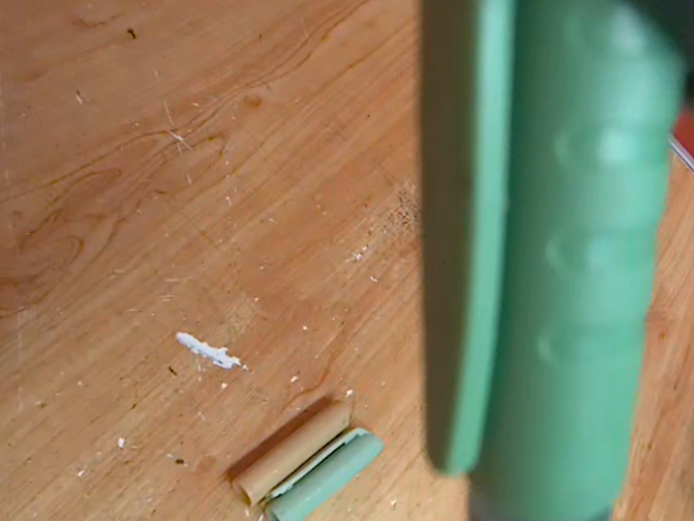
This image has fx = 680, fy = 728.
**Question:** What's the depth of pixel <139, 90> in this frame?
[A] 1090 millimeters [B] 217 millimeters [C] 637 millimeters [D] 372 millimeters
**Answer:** [D] 372 millimeters

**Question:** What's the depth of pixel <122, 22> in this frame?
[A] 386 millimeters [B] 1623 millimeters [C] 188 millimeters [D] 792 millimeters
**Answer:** [A] 386 millimeters

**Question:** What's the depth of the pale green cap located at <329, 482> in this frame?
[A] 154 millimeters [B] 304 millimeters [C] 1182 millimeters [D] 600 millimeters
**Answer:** [B] 304 millimeters

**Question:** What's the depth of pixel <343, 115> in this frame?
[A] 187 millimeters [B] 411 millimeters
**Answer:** [B] 411 millimeters

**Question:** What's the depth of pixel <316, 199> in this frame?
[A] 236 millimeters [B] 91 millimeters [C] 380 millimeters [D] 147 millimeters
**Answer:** [C] 380 millimeters

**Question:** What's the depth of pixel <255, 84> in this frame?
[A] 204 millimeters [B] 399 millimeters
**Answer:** [B] 399 millimeters

